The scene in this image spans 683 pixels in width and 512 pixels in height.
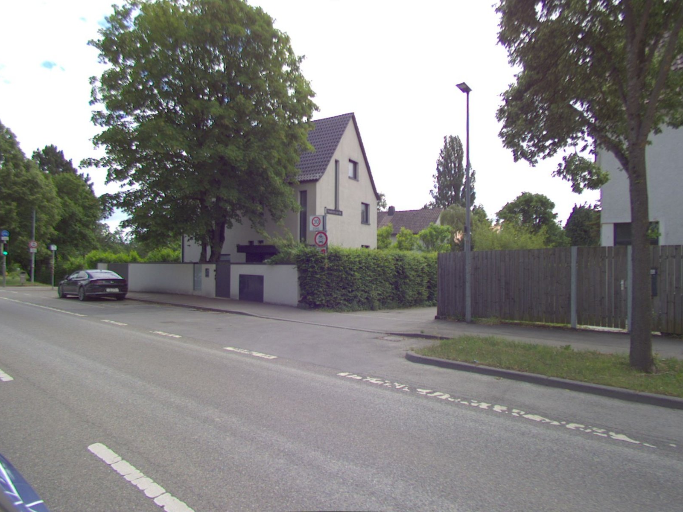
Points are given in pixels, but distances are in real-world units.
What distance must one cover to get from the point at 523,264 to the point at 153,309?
13.2m

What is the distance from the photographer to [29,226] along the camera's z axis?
112ft

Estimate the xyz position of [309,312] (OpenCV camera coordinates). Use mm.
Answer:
(-1175, 2019, 15591)

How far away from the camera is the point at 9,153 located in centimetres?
3446

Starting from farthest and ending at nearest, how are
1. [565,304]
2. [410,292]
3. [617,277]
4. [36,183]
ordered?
1. [36,183]
2. [410,292]
3. [565,304]
4. [617,277]

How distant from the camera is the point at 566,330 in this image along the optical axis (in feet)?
32.8

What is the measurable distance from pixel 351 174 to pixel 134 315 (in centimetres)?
1786

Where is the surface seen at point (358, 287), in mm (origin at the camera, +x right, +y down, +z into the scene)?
(711, 1273, 17651)

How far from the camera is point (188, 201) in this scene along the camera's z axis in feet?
65.4

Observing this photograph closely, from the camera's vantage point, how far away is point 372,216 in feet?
98.4

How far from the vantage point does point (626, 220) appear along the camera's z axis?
43.7 ft

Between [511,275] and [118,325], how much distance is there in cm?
1030

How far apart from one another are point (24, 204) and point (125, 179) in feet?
77.3

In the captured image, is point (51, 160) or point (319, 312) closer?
point (319, 312)

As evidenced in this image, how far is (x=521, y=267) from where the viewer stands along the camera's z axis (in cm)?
1092

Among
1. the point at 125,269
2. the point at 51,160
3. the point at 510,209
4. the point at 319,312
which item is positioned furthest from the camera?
the point at 510,209

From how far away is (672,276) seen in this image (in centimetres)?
896

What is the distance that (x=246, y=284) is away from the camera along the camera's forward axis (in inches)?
712

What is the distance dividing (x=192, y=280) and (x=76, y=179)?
41.2m

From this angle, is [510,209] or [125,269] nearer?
[125,269]

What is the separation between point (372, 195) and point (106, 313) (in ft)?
64.5

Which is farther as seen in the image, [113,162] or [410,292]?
[410,292]

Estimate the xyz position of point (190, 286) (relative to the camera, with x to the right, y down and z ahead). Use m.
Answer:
(-7.56, 1.50, 21.21)
